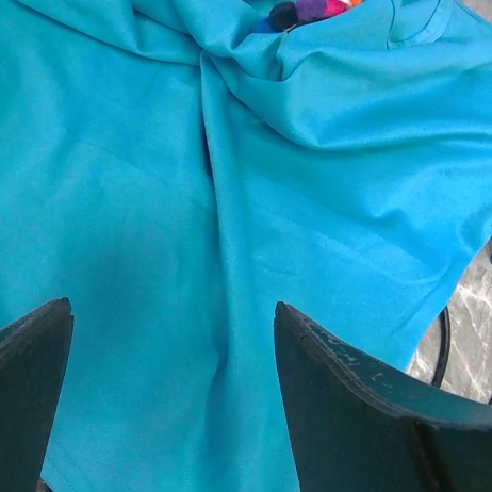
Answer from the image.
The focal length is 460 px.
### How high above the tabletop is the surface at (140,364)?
Its height is 17 millimetres.

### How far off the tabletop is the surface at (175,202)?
Its height is 17 millimetres.

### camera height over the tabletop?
It's 283 millimetres up.

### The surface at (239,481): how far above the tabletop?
It's 25 millimetres up.

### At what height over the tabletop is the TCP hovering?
The drop is 136 millimetres.

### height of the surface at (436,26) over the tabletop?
Its height is 26 millimetres.

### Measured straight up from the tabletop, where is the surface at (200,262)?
Its height is 17 millimetres.

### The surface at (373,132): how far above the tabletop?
Its height is 33 millimetres.

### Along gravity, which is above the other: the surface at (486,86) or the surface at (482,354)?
The surface at (486,86) is higher.

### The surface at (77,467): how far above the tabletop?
Its height is 19 millimetres.

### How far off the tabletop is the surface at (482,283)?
It's 0 millimetres up.

